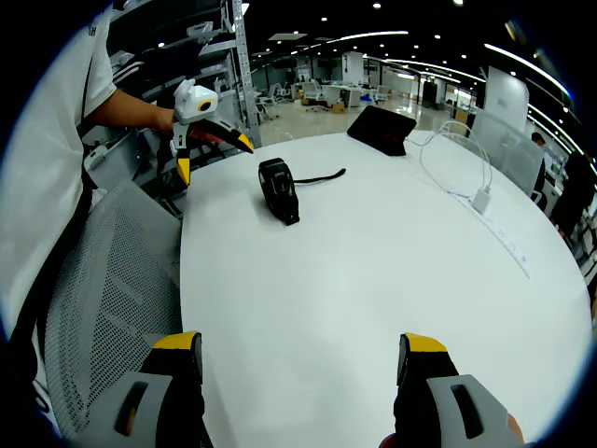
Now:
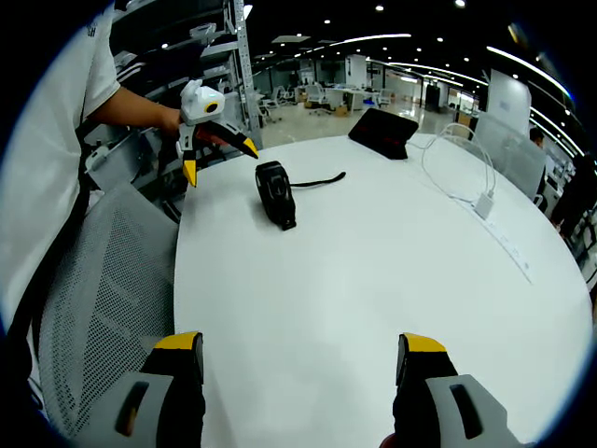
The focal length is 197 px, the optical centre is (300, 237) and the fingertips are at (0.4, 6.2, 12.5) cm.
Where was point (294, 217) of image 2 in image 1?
[297, 212]
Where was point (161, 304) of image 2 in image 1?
[167, 301]
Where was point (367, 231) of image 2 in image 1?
[367, 226]
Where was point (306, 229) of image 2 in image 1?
[308, 224]
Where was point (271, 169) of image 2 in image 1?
[275, 166]
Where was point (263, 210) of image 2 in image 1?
[266, 206]
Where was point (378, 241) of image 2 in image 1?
[379, 235]
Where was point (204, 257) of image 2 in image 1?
[209, 253]
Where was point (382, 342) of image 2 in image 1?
[382, 341]
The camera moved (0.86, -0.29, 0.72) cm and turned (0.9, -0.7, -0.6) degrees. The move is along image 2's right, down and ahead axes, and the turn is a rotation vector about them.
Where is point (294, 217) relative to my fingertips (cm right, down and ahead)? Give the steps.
Same point in image 1: (297, 212)
Lens distortion: small
Corrected for the turn = (297, 212) rotated by (-0.9, 0.7, 0.6) degrees = (300, 215)
Shift in x = 300 - 294 = 6 px, too small to triangulate
Estimated depth ≈ 30.8 cm
Right of the camera = (x - centre x) · depth / focal length = (294 - 300) · 30.8 / 197 = -0.9 cm
Down from the camera = (y - centre y) · depth / focal length = (217 - 237) · 30.8 / 197 = -3.1 cm
From the fingertips = (right, down, depth) - fingertips = (-0.9, -3.1, 30.8) - (0.4, 6.2, 12.5) = (-1.3, -9.3, 18.3) cm
If I closed now, would that point be between the fingertips? no
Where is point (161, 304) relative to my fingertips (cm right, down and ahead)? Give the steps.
Same point in image 1: (167, 301)
Lens distortion: too large to triangulate
Estimated depth ≈ 23.0 cm
Right of the camera ≈ -20.8 cm
Down from the camera ≈ 10.1 cm
From the fingertips = (right, down, depth) - fingertips = (-20.8, 10.1, 23.0) - (0.4, 6.2, 12.5) = (-21.2, 3.9, 10.5) cm
If I closed now, would that point be between the fingertips? no
